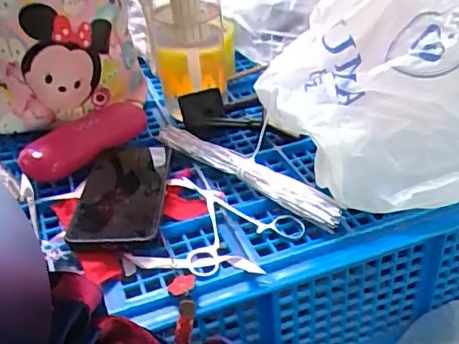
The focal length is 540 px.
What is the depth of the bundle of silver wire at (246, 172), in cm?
55.2
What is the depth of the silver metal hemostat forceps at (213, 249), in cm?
51.2
